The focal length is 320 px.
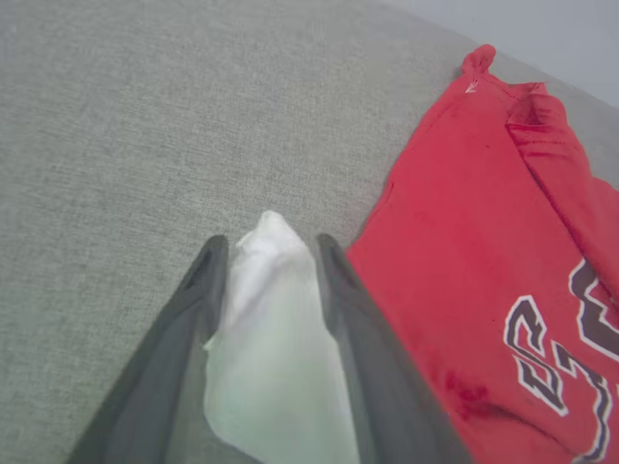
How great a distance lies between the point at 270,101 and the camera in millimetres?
197

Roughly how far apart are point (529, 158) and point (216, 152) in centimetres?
23.5

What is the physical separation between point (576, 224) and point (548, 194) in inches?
1.07

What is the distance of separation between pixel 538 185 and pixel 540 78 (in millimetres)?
220

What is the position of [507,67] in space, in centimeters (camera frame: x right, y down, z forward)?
(22.2, -18.4, 35.7)

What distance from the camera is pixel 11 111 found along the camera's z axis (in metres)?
0.139

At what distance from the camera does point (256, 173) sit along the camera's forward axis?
171 millimetres

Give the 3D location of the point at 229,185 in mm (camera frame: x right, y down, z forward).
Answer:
(-42, -24, 162)

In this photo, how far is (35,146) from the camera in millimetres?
136

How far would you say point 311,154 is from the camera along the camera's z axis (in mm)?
188

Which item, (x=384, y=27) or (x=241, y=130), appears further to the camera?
(x=384, y=27)

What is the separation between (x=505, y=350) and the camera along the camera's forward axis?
0.167m

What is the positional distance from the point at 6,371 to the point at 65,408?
0.026 m

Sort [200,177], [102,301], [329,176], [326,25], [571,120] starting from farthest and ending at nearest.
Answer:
[571,120]
[326,25]
[329,176]
[200,177]
[102,301]

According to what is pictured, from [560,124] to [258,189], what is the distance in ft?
0.810

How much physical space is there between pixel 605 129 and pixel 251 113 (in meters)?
0.413

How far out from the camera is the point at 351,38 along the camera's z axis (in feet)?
0.883

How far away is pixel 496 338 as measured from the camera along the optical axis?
0.171m

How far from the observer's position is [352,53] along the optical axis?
255 mm

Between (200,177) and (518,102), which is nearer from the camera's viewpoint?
(200,177)

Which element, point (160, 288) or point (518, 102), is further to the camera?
point (518, 102)

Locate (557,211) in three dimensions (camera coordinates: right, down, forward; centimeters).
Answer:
(17.8, -1.5, 23.5)

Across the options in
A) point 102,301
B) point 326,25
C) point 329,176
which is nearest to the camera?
point 102,301
